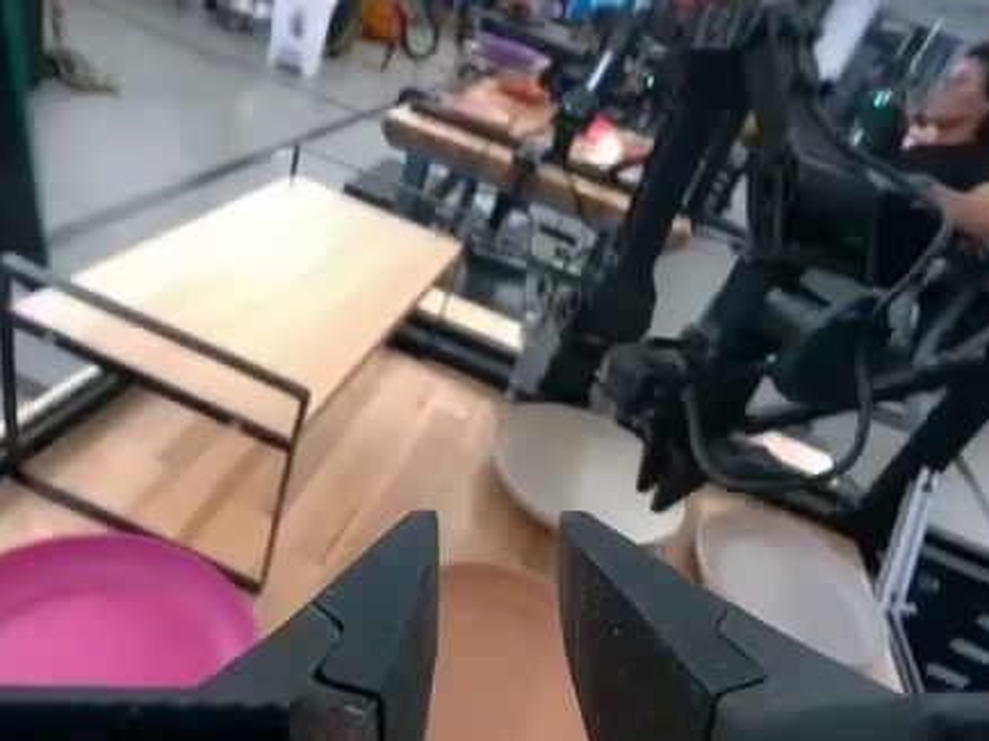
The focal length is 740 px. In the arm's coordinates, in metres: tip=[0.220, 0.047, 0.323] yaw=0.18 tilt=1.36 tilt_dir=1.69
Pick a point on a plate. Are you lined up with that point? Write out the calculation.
Plate: pixel (87, 612)
Spot straight below the gripper: below the image
Error right in the image ≈ -0.146 m
Error up in the image ≈ 0.238 m
Image right, in the arm's axes = (cos(yaw), sin(yaw)) = (cos(0.18), sin(0.18)) = (0.984, 0.179)
Image up, in the arm's axes = (-sin(yaw), cos(yaw)) = (-0.179, 0.984)
Move = error right × image right + error up × image up = -0.146 × (0.984, 0.179) + 0.238 × (-0.179, 0.984) = (-0.186, 0.208) m
New position = tip + move = (0.220, 0.047) + (-0.186, 0.208) = (0.034, 0.255) m
Length of the move = √((-0.186)² + 0.208²) = 0.279 m
Lined up (within 0.02 m)? 0.279 ≥ 0.02, so no
